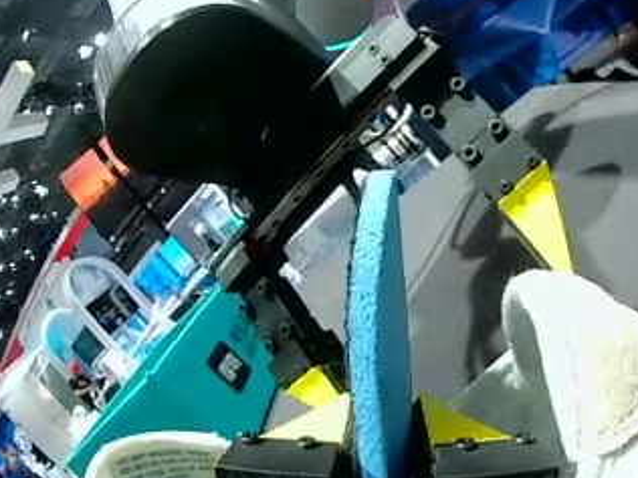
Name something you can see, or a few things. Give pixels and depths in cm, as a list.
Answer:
- shoe (632,428): 5.9 cm

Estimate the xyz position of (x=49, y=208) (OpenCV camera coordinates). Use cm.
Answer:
(-463.7, -50.3, 621.1)

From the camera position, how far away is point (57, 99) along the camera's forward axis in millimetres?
5319

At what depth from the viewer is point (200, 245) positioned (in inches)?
264.09

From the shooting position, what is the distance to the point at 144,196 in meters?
6.365

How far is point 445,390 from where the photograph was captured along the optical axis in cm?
27.4

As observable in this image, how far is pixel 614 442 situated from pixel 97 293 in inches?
238.61

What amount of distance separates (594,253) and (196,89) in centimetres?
26.8

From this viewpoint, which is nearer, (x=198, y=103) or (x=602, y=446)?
(x=602, y=446)

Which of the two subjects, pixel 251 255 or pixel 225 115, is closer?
pixel 225 115

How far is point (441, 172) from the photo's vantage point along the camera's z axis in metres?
0.816

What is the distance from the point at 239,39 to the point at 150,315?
587.6 cm

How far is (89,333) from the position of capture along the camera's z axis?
15.951ft

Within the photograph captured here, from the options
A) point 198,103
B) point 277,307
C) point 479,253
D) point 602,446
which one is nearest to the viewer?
point 602,446

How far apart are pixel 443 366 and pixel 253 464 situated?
254 millimetres

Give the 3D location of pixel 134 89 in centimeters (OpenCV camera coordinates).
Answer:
(-5.7, -4.3, 11.3)

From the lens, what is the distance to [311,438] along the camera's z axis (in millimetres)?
85

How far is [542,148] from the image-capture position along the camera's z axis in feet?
1.593
